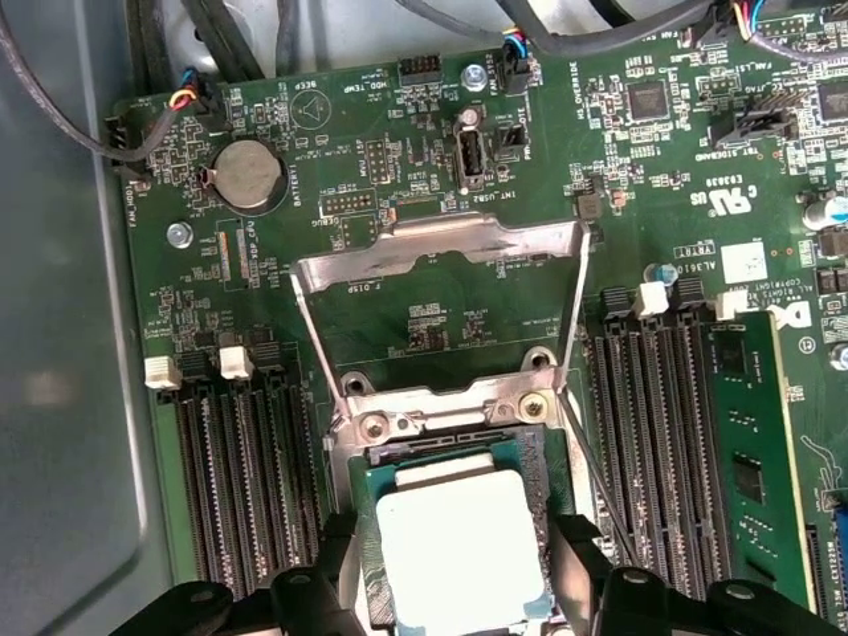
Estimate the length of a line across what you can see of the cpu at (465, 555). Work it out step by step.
Actual size ~ 4.3 cm
Opposite edges: (387, 572), (536, 541)
Size in pixels = sqrt((536 - 387)**2 + (572 - 541)**2) = 152 px
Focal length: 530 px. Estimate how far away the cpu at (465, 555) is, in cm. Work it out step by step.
Distance = focal length * actual size / size in pixels = 530 * 4.3 / 152 = 15.0 cm
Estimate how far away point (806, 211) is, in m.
0.158
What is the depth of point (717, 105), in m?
0.159
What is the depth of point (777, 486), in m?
0.130
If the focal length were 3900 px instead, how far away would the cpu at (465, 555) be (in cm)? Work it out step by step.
Distance = focal length * actual size / size in pixels = 3900 * 4.3 / 152 = 110.3 cm
